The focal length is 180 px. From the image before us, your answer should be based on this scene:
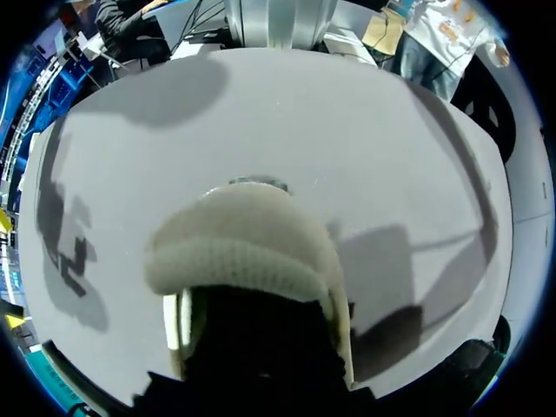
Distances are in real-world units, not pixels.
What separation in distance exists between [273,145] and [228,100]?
0.247 ft

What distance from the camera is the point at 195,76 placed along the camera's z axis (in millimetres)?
176

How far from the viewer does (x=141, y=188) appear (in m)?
0.149

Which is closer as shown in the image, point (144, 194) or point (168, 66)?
point (144, 194)

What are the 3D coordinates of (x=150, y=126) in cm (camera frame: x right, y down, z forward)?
(-13.8, -9.3, 16.2)

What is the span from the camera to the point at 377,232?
0.150 meters

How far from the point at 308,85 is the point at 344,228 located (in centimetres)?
16.3

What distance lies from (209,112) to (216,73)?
7.0 cm

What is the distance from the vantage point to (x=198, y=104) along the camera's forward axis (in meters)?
0.167

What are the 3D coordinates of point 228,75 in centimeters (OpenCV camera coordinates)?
(-5.2, -16.1, 17.7)

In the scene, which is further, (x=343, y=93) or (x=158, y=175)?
(x=343, y=93)

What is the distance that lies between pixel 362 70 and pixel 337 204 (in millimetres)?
217

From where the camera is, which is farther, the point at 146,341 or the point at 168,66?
the point at 168,66

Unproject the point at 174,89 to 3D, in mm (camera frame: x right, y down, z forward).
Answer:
(-123, -150, 172)

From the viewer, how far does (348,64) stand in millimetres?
191

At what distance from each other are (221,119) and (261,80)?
0.072 meters

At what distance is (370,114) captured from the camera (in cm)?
17.4

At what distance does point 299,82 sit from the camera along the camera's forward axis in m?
0.178

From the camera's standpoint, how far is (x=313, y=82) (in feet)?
0.586

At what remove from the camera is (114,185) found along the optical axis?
0.148 metres

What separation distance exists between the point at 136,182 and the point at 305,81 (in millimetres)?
219
